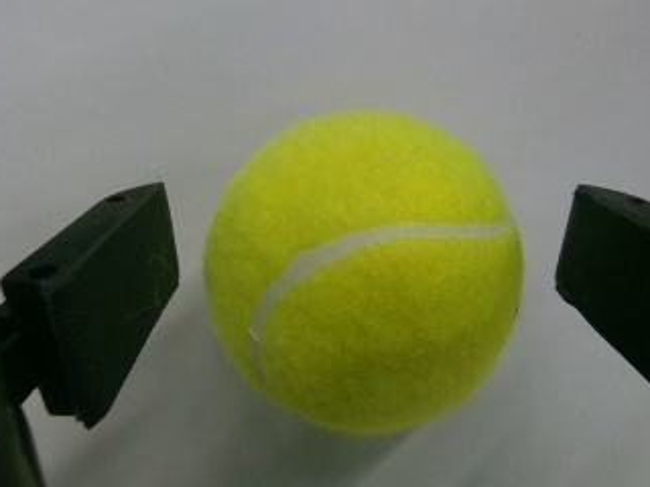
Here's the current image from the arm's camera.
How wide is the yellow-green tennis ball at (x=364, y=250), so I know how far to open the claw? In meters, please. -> 0.06 m or so.
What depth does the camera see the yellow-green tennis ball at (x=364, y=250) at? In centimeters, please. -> Looks like 7 cm.
